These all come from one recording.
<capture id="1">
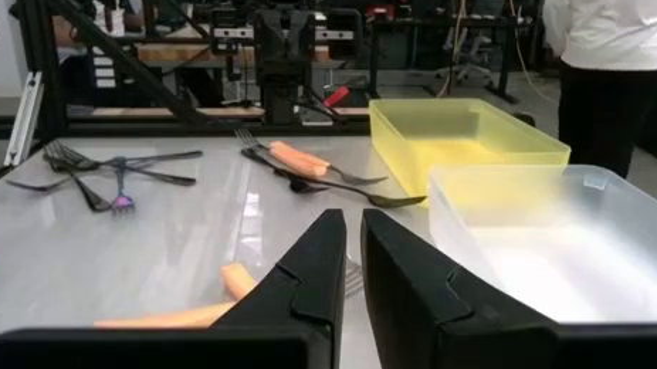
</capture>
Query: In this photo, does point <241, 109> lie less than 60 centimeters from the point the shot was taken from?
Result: nope
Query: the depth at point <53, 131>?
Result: 72.4 centimeters
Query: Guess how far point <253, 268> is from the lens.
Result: 42.4 centimeters
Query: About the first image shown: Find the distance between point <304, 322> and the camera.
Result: 6.0 centimeters
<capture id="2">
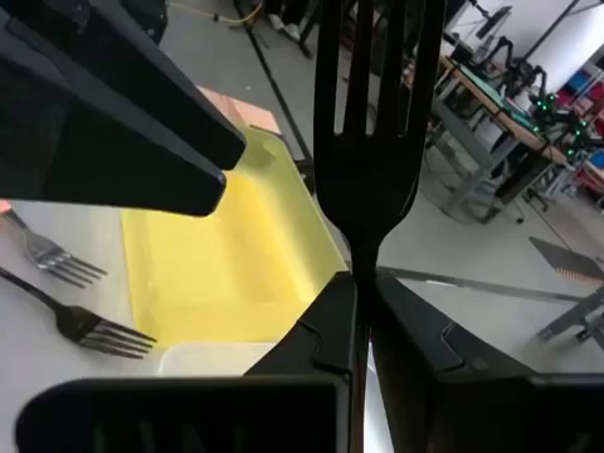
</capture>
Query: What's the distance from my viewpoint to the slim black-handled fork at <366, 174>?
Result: 9.9 centimeters
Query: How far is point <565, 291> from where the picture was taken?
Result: 339.2 centimeters
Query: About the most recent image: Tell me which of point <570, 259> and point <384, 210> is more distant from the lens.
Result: point <570, 259>
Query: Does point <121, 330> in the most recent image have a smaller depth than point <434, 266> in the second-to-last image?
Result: nope
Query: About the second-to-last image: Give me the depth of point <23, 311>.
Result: 35.3 centimeters
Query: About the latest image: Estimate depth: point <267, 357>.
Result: 6.4 centimeters
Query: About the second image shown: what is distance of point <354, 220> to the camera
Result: 10.2 centimeters
